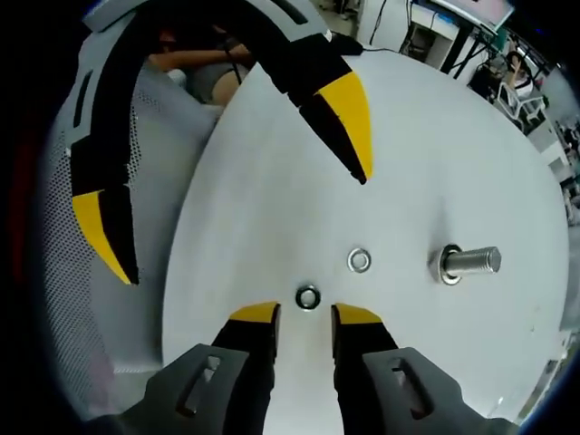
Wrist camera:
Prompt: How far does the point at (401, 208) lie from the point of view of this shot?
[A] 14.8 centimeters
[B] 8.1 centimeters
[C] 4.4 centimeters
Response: [A] 14.8 centimeters

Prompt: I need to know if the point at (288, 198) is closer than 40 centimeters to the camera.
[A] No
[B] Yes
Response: [B] Yes

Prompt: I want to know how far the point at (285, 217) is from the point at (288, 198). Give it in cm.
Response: 1.7 centimeters

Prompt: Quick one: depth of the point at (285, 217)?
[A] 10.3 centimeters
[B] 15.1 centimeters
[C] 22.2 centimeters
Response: [B] 15.1 centimeters

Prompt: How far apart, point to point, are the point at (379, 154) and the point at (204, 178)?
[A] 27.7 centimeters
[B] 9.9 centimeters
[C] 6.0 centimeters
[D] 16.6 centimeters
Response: [D] 16.6 centimeters

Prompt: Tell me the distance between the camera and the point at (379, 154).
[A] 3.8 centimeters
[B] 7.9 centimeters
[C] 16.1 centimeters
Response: [C] 16.1 centimeters

